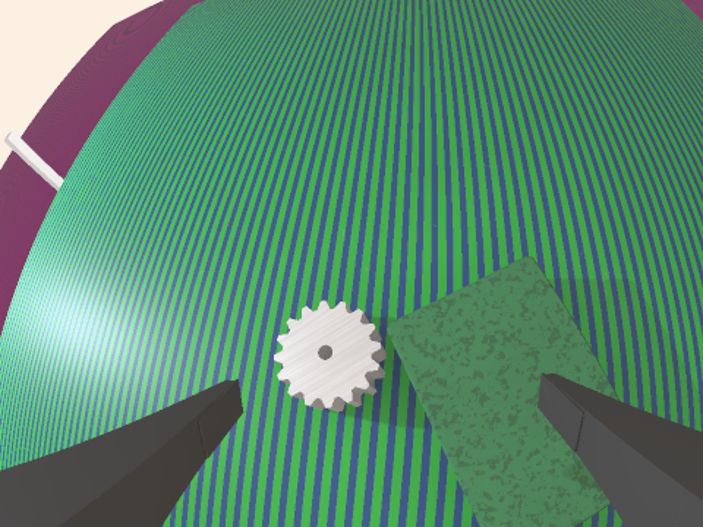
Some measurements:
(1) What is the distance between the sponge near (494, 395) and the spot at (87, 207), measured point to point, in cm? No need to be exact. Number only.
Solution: 37
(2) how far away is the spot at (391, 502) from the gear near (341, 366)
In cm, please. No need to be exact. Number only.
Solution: 7
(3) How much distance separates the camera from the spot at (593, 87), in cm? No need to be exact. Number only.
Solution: 23
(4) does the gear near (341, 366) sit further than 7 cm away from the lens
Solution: yes
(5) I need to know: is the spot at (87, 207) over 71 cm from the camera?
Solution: no
